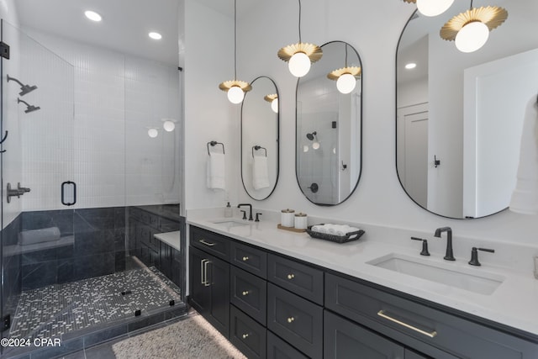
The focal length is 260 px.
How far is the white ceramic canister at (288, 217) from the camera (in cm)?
215.2
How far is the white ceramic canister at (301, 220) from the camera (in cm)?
205.3
